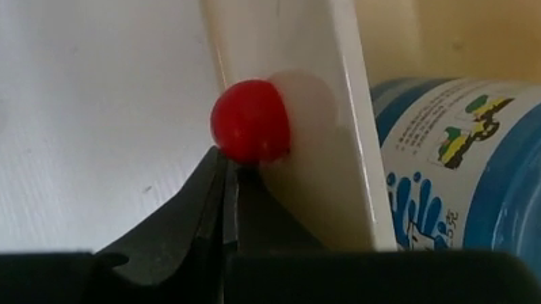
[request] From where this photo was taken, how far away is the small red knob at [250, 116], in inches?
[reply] The depth is 4.5 in.
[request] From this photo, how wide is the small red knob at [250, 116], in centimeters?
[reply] Somewhere near 1.8 cm.
